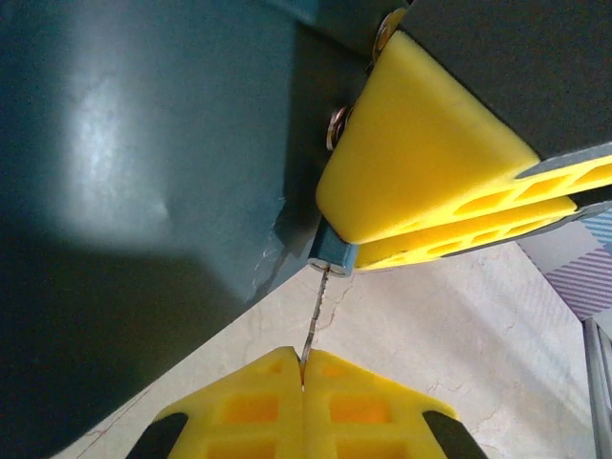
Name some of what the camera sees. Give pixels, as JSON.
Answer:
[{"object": "padlock", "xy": [144, 143]}, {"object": "key", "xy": [315, 316]}]

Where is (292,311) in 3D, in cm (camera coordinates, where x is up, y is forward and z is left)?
(-4.2, 19.5, 0.4)

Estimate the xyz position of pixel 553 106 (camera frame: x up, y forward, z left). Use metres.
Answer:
(0.020, 0.060, -0.041)

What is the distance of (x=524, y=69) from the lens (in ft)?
0.205

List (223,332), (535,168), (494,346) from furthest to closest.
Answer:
1. (494,346)
2. (223,332)
3. (535,168)

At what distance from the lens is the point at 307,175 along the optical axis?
0.086 m

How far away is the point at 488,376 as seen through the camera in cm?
28.3

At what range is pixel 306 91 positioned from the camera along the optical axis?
0.245ft

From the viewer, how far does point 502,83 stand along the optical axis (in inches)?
2.47

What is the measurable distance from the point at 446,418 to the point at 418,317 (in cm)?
21.7

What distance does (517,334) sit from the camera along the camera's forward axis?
0.365m

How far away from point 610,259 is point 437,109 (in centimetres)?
66.0

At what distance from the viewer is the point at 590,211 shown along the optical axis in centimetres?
9.7

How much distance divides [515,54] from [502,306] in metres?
0.375

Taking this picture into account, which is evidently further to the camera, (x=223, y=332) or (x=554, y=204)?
(x=223, y=332)

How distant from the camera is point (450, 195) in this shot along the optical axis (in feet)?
0.216

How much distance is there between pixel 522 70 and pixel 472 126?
0.042 feet
